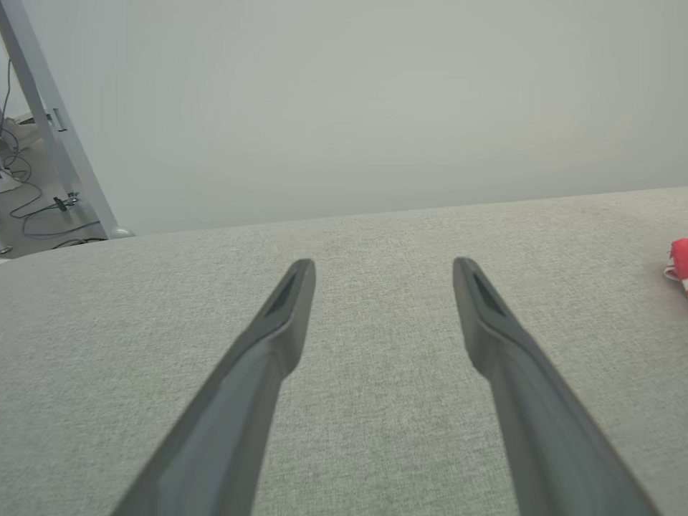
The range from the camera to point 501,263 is 295mm.
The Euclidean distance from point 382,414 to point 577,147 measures 611mm.
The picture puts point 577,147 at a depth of 572mm.
